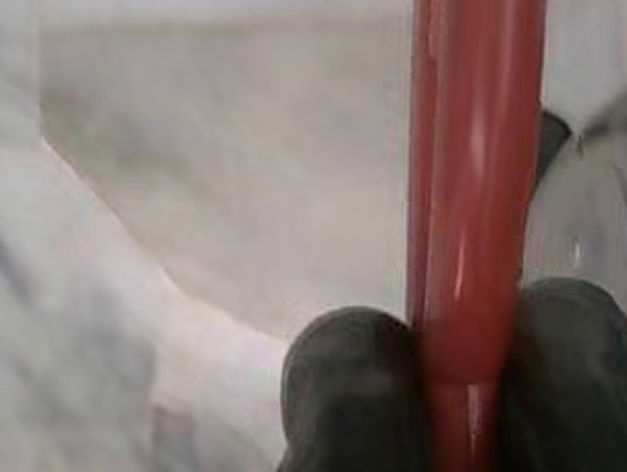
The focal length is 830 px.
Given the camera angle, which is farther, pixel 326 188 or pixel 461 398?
pixel 326 188

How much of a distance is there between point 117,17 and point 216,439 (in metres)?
0.325

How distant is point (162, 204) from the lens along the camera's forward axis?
0.643 m

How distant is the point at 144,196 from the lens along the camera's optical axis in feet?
2.119

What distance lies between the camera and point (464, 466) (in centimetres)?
7.3

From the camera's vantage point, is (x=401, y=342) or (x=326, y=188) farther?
(x=326, y=188)

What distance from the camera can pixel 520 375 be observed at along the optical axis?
7.4cm

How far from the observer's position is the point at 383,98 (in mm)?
602

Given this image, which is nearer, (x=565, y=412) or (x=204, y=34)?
(x=565, y=412)

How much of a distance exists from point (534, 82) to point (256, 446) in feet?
1.984

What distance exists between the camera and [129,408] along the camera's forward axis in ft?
2.167

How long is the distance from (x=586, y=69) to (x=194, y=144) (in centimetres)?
28.6

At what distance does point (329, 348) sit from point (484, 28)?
0.033m

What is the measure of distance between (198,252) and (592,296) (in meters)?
0.564

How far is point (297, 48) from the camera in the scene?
2.007 ft

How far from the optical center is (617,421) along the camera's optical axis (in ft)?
0.218

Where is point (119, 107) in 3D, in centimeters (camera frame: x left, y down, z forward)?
(14.3, -9.4, 64.3)

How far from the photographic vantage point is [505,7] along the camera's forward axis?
72mm

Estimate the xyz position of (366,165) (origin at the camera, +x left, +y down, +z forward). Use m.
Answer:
(-0.039, -0.050, 0.607)

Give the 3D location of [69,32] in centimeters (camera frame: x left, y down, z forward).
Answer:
(17.9, -14.9, 64.7)

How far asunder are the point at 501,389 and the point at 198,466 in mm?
613
